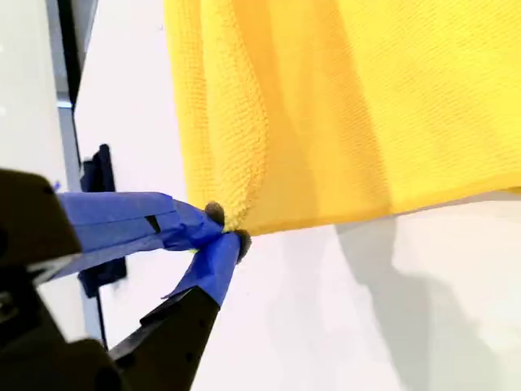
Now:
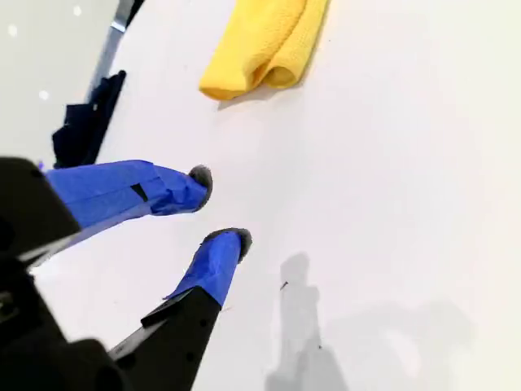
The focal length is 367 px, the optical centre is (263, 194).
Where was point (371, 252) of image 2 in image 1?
out of view
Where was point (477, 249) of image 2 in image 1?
out of view
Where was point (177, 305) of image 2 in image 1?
on the gripper
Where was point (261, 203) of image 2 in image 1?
out of view
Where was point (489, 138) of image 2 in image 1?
out of view
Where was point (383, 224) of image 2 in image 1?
out of view
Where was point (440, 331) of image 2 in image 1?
out of view
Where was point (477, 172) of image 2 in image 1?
out of view
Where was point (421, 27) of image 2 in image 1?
out of view
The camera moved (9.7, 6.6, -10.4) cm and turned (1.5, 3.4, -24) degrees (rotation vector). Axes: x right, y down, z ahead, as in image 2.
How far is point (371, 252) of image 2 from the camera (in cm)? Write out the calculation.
Match in image 1: out of view, so can't triangulate
Depth by eye ≈ 15.7 cm
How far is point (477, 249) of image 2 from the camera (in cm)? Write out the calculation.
Match in image 1: out of view, so can't triangulate
Depth by eye ≈ 12.5 cm
